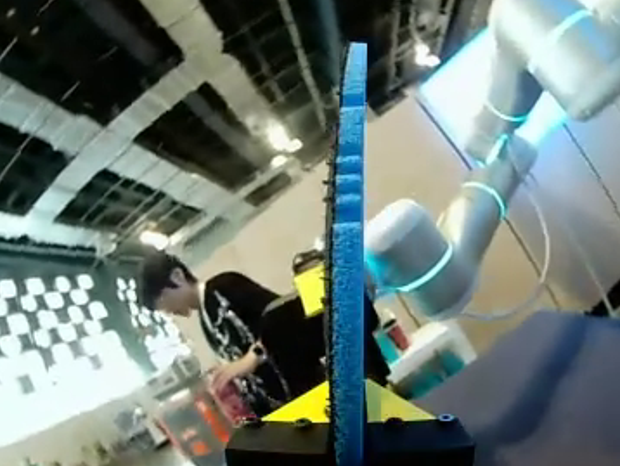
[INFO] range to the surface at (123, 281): 739 centimetres
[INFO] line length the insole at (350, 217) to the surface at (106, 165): 579 centimetres
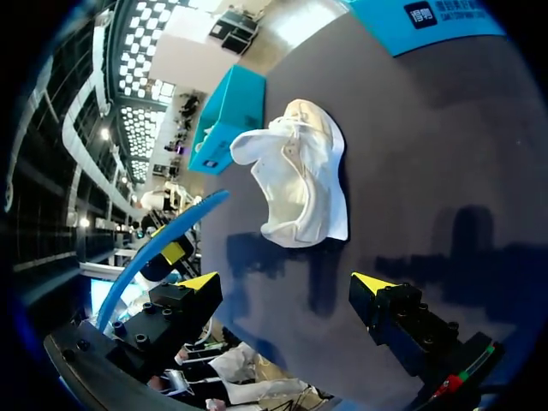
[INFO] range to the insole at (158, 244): 14 centimetres
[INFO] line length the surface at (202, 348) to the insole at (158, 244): 320 centimetres
